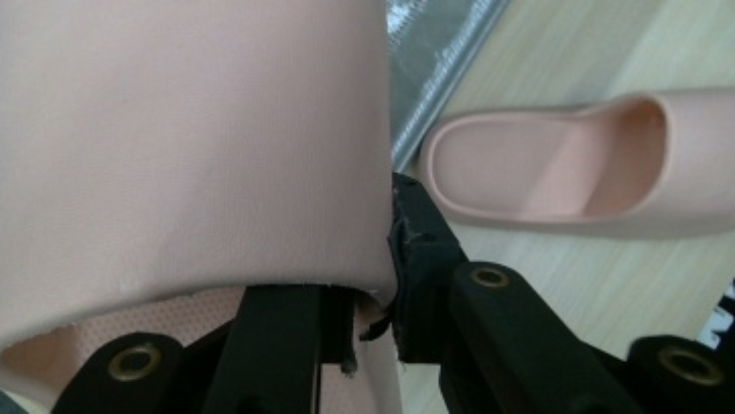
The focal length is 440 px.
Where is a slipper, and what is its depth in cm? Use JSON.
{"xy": [628, 167], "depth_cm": 30.4}
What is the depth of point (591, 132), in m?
0.322
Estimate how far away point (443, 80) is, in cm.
35.3
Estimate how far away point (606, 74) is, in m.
0.348
